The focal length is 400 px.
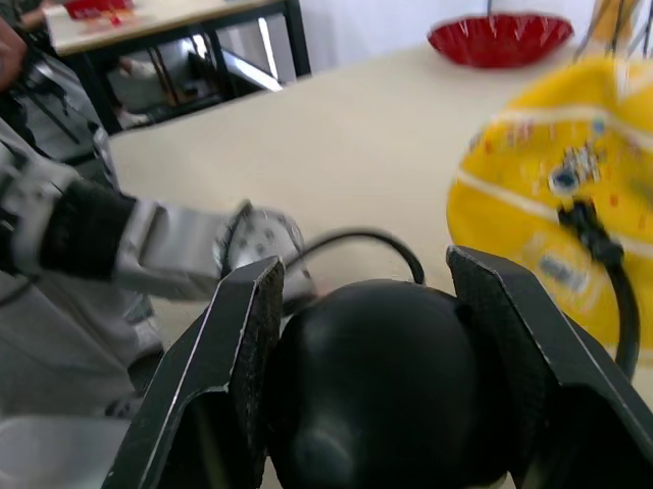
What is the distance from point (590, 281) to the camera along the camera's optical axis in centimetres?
22.3

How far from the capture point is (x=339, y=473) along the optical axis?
0.062 m

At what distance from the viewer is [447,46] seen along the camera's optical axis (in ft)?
2.300

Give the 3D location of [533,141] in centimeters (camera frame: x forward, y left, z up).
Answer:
(24.5, -12.8, 6.2)

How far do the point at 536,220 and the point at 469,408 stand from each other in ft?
0.720

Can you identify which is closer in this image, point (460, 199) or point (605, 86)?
point (605, 86)

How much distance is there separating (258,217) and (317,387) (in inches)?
8.06

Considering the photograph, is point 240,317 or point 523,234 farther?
point 523,234

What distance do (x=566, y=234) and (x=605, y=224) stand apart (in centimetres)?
2.1

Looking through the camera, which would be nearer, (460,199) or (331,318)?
(331,318)

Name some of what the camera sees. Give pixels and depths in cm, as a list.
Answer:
- rounded handle (373, 386): 6.7 cm

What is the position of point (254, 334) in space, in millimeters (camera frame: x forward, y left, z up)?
(72, 13, -17)

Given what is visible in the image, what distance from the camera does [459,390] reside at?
6.6 centimetres

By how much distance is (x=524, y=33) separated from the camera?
2.353 feet

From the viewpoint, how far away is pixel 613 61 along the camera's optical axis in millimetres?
210

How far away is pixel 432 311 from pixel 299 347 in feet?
0.087

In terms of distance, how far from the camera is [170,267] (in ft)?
0.821

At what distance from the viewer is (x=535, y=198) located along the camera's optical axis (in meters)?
0.253
